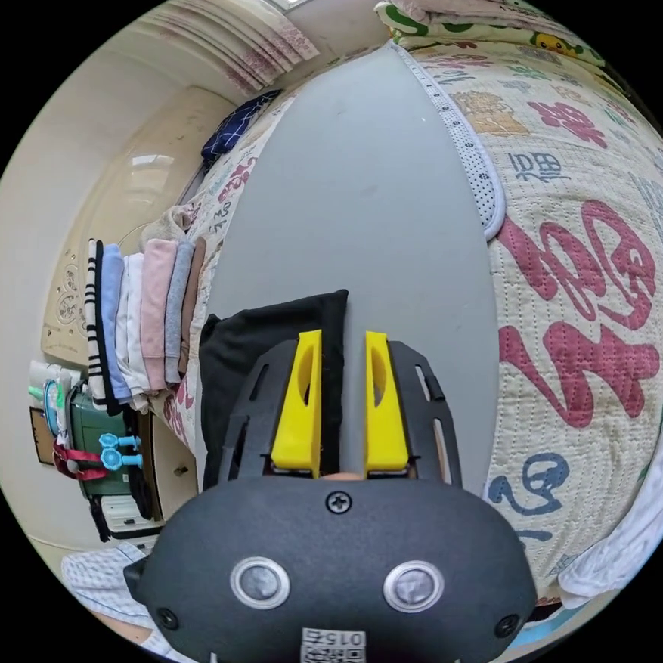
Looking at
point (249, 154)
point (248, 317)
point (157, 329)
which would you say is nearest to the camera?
point (248, 317)

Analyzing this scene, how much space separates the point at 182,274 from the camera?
500 mm

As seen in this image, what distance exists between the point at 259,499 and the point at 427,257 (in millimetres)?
209

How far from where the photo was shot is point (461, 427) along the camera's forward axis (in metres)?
0.14

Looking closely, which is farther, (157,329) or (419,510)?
(157,329)

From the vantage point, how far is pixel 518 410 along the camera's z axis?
12.8cm

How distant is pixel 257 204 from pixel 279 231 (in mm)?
153

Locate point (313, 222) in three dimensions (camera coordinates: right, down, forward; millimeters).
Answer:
(-27, -152, 277)

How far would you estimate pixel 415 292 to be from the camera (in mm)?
181

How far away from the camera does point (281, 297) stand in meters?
0.28

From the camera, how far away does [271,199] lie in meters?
0.37

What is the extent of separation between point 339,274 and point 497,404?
0.20 m

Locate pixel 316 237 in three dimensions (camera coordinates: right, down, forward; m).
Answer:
(-0.021, -0.124, 0.266)

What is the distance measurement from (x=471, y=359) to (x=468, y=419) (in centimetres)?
4.8

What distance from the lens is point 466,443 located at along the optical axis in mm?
132

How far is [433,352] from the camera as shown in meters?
0.16

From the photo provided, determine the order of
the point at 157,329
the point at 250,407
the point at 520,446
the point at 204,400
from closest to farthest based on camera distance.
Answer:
the point at 250,407
the point at 520,446
the point at 204,400
the point at 157,329

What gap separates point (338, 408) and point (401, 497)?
0.15m

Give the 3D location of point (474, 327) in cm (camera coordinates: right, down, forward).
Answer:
(11.5, -0.4, 14.8)

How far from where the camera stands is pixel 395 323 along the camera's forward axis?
0.18 metres

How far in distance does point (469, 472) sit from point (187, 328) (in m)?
0.63

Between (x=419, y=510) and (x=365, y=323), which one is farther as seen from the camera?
(x=365, y=323)

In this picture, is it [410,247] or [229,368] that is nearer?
[410,247]
